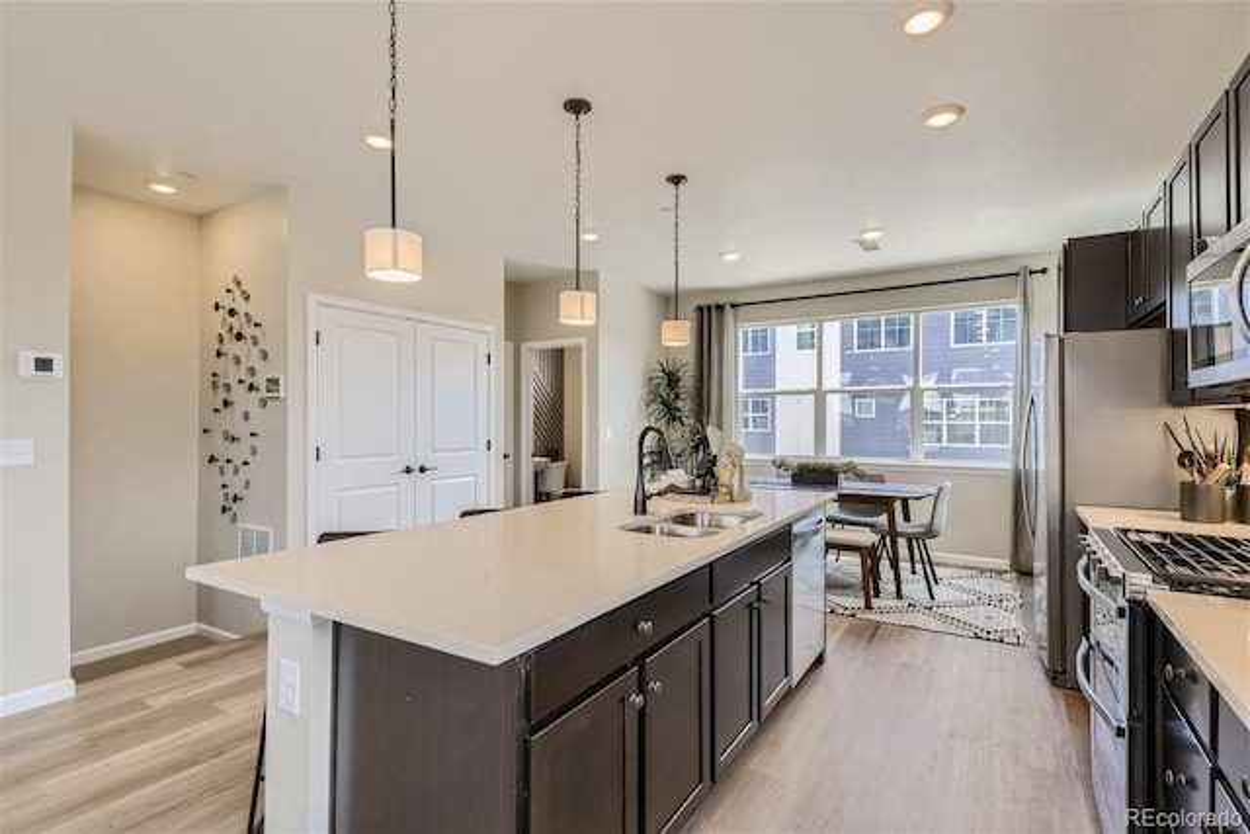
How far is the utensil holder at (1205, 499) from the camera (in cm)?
241.2
